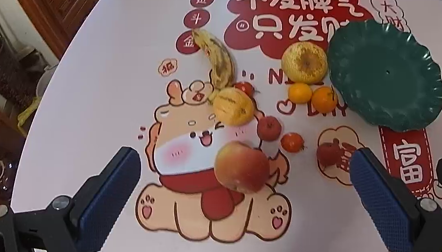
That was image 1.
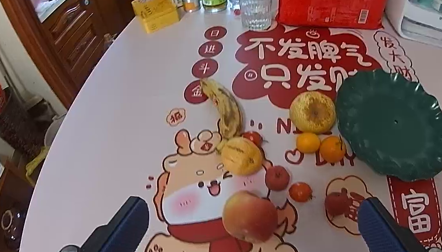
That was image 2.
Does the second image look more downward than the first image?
No
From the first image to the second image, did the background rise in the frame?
No
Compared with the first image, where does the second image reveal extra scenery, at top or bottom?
Top
